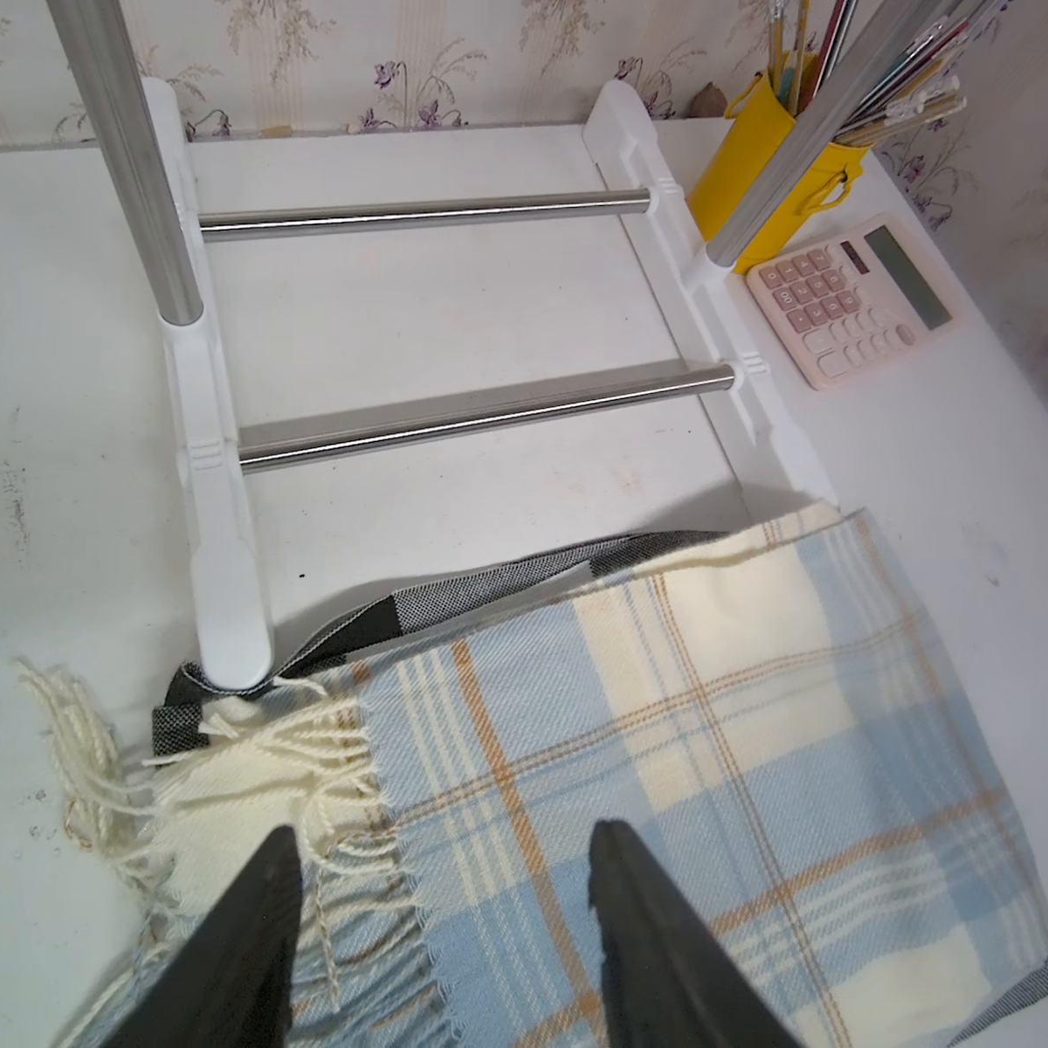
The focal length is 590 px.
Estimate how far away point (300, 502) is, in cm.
35.7
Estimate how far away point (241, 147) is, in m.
0.45
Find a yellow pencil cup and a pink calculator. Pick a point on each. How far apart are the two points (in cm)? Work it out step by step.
Yellow pencil cup: at (758, 128), depth ≈ 42.6 cm
Pink calculator: at (858, 299), depth ≈ 49.2 cm
Offset in the image plane ≈ 15.1 cm
Depth offset = 49.2 − 42.6 = 6.6 cm
Distance = √(offset in the image plane² + depth offset²) = √(15.1² + 6.6²) = 16.5 cm
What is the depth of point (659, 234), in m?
0.46
